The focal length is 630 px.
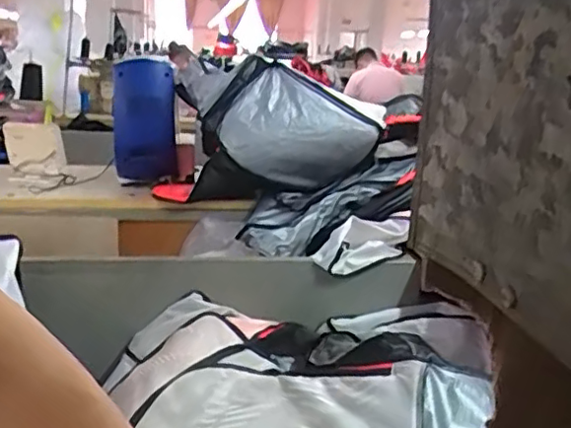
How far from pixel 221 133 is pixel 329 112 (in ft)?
0.90

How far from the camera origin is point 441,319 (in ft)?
3.85

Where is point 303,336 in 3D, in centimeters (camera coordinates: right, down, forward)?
(3.4, 23.9, 122.2)

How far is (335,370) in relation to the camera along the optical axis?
37.90 inches

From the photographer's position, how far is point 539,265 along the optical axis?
0.23m

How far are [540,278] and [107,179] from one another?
1.66 m

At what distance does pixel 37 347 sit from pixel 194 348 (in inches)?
33.36

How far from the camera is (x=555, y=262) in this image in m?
0.23

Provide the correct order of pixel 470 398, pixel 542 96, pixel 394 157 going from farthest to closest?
pixel 394 157, pixel 470 398, pixel 542 96

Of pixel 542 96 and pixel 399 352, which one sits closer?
pixel 542 96

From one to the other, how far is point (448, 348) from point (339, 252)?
0.880 ft

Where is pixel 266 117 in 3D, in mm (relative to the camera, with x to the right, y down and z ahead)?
(-43, -219, 1423)

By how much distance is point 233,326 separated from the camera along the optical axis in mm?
1193

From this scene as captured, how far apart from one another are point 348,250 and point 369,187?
23.9cm

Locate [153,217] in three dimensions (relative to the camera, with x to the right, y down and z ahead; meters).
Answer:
(-0.330, 0.009, 1.546)

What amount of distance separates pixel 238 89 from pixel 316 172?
0.874 feet

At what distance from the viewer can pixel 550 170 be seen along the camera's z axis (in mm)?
226

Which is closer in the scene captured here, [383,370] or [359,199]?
[383,370]

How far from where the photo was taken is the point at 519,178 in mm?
247

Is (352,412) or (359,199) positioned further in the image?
(359,199)

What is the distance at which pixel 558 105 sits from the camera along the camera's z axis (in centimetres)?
21.7

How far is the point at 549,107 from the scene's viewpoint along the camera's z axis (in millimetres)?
224

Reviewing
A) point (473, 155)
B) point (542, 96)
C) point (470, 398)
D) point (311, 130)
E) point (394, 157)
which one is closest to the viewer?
point (542, 96)
